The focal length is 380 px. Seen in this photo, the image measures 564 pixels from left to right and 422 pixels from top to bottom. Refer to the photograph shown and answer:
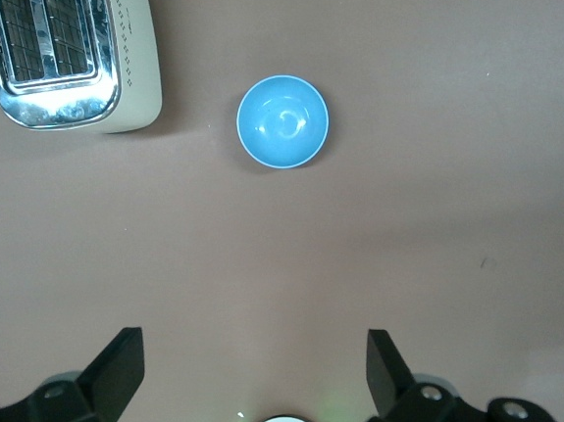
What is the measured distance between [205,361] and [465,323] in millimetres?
468

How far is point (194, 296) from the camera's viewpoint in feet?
2.184

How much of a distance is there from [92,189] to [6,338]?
0.331 m

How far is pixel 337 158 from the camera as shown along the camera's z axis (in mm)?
621

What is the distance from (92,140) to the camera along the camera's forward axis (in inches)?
24.38

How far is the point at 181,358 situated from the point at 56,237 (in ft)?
1.010

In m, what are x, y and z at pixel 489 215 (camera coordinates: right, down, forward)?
(0.346, 0.008, 0.633)

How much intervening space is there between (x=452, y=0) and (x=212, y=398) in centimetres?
78.6

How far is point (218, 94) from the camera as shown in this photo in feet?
1.987

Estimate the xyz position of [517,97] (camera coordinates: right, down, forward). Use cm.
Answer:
(37.2, -18.0, 59.8)

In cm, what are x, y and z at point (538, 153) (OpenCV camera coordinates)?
(41.4, -9.4, 61.2)

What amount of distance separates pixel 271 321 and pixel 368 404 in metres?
0.242

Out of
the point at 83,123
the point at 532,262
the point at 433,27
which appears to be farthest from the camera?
the point at 532,262

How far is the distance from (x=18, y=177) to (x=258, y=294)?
453 mm

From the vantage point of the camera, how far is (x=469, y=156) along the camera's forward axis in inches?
24.23

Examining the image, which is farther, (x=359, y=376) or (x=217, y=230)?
(x=359, y=376)

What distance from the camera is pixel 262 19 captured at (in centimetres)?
58.4

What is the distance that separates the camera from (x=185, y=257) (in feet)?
2.144

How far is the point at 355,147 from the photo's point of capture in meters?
0.617

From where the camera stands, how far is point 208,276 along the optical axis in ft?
2.162

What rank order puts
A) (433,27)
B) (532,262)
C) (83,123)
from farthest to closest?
(532,262) > (433,27) > (83,123)

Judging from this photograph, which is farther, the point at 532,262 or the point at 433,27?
the point at 532,262

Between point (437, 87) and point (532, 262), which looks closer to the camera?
point (437, 87)
